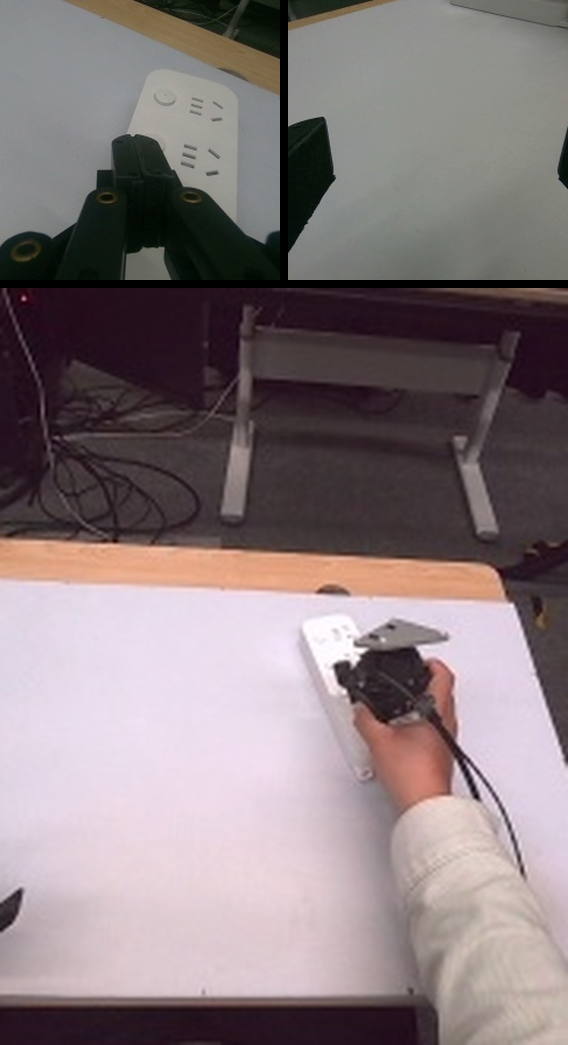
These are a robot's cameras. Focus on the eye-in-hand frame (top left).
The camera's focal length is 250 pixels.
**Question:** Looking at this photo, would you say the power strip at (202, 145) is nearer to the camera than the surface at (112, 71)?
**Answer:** yes

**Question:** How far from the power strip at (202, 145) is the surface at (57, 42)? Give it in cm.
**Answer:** 17.1

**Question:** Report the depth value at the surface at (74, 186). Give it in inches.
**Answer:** 6.2

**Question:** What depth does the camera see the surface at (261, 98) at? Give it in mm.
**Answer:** 242

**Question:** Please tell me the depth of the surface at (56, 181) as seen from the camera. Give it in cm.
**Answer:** 15.6

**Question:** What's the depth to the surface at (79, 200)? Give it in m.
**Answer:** 0.152

